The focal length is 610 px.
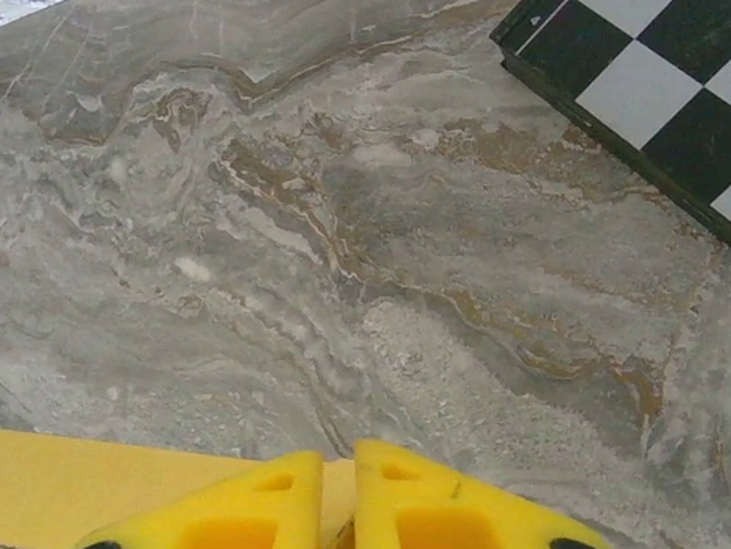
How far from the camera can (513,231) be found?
35.3 centimetres

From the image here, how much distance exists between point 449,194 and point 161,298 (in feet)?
0.730

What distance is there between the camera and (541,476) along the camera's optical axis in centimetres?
33.7

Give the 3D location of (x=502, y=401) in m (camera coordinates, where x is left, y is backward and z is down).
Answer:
(-0.076, -0.348, 0.071)

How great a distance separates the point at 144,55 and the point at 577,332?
37.8 centimetres

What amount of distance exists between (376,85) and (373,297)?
0.451ft

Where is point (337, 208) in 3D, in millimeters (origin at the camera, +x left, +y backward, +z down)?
(19, -394, -43)

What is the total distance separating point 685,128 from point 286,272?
24.2 centimetres

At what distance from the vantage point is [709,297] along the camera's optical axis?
0.316 m

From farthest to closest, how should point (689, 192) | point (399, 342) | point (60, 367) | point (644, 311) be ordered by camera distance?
1. point (60, 367)
2. point (399, 342)
3. point (644, 311)
4. point (689, 192)

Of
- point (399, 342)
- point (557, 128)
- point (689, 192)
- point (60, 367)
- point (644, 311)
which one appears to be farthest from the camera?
point (60, 367)

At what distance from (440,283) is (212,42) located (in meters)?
0.251

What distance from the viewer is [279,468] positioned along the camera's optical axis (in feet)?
0.273

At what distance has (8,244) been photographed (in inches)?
19.81

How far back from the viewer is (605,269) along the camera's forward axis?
1.096 ft

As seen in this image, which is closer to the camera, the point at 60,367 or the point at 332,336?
the point at 332,336

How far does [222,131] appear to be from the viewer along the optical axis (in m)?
0.432

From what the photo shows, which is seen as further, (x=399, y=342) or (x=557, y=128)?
(x=399, y=342)

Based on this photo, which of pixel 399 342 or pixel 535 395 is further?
pixel 399 342

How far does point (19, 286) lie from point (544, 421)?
423 mm

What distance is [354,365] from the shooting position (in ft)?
1.252

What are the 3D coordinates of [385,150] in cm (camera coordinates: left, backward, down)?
(-1.3, -38.5, -7.9)

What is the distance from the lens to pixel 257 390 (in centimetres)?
40.4
